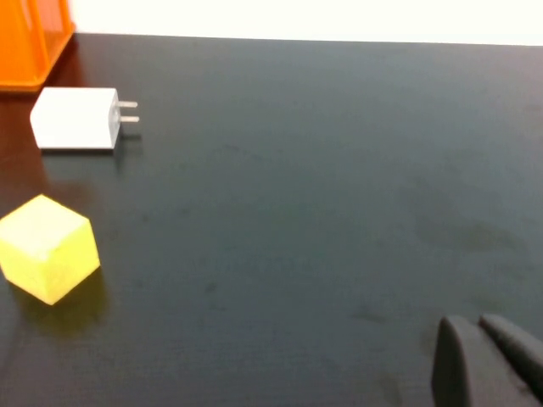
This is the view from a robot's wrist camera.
**Any idea how wide the white charger is?**
5 cm

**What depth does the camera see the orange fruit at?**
Not in the image

